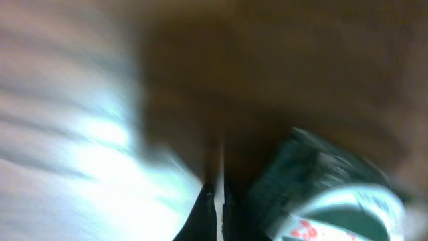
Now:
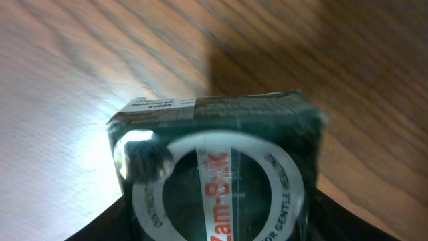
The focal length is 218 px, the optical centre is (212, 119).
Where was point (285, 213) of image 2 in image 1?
moved
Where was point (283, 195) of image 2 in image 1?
moved
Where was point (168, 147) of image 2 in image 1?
moved
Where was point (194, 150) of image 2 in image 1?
moved
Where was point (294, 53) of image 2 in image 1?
[246, 27]
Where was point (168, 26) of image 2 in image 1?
[11, 67]
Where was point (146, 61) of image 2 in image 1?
[15, 135]
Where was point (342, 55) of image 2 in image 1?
[330, 0]
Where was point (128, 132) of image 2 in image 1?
moved
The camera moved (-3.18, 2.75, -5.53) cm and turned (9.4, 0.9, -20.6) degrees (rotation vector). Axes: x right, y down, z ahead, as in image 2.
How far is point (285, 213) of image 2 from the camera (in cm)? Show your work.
Match in image 1: it moved, so can't triangulate
Estimated depth ~ 7.3 cm
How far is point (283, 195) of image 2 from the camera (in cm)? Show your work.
Match in image 1: it moved, so can't triangulate
Estimated depth ~ 7.1 cm
